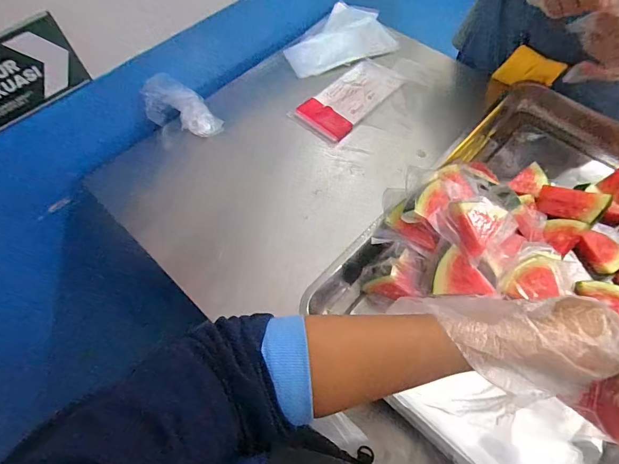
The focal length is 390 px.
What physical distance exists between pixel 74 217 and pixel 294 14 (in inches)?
25.78

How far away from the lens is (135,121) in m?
0.73

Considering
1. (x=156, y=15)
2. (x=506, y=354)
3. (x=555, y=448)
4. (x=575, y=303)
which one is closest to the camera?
(x=506, y=354)

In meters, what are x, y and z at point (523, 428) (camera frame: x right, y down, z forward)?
(0.250, 0.230, 0.452)

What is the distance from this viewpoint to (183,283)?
0.90 meters

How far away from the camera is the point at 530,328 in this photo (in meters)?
0.28

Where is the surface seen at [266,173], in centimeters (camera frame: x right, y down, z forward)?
(-10.1, -14.0, 94.1)

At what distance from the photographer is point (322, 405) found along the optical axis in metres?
0.28

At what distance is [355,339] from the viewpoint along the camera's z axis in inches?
11.17

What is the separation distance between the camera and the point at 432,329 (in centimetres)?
29.4

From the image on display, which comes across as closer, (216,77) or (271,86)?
(216,77)

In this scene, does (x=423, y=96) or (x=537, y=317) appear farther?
(x=423, y=96)

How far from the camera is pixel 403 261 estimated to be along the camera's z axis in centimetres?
51.9

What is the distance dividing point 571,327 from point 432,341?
0.10 metres

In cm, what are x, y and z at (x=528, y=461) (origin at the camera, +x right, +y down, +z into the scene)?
(24.5, 25.6, 43.4)

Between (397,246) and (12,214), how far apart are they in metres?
0.53

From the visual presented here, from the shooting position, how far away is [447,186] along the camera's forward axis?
0.53m

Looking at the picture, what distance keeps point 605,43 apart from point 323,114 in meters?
0.43

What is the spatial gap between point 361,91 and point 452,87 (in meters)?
0.21

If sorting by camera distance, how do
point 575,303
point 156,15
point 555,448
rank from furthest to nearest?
point 156,15
point 555,448
point 575,303

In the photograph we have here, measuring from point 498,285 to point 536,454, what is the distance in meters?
0.19

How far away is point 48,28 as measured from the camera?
557 millimetres
